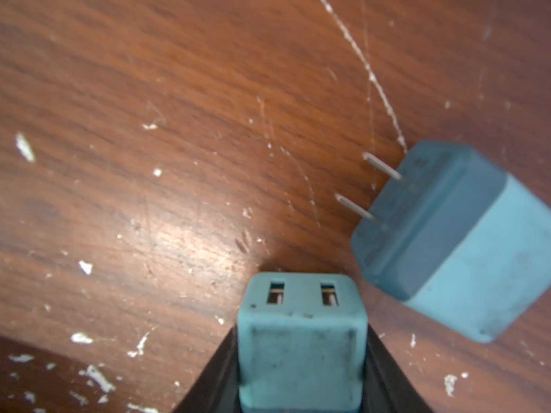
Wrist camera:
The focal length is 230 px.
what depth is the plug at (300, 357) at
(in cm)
6.6
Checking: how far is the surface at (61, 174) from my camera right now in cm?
8.8
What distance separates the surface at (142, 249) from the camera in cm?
9.4
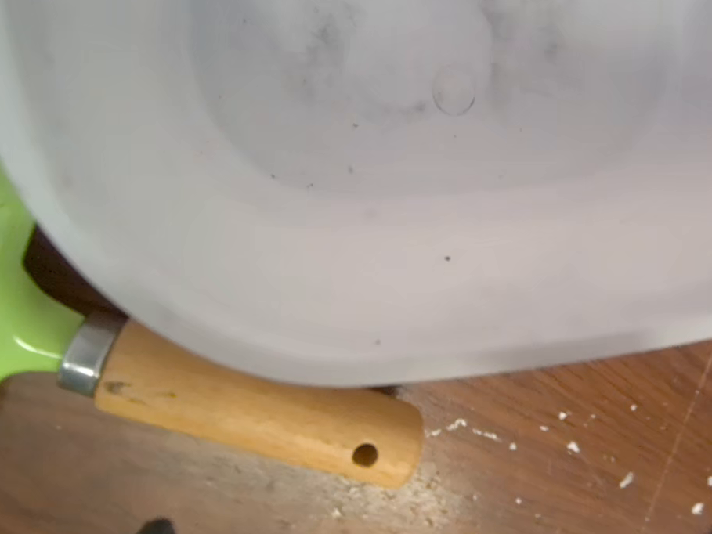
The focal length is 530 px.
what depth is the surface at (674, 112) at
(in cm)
13.5
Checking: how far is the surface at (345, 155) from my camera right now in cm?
13.3
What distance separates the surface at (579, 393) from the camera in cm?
18.4
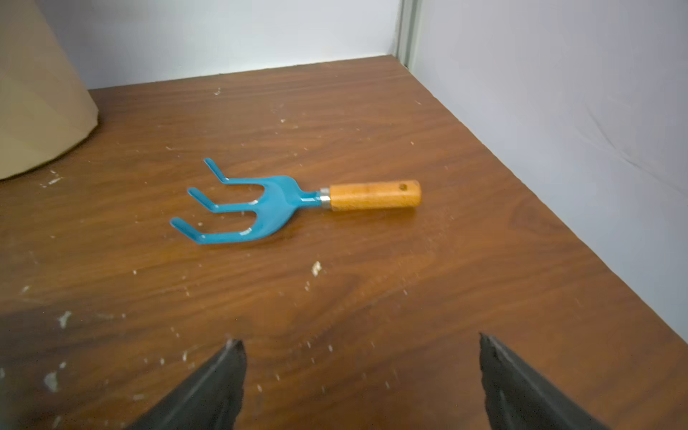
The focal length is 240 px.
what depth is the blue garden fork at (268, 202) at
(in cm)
21.6
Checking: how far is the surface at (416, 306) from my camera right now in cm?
17.5
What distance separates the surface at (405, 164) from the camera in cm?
27.0
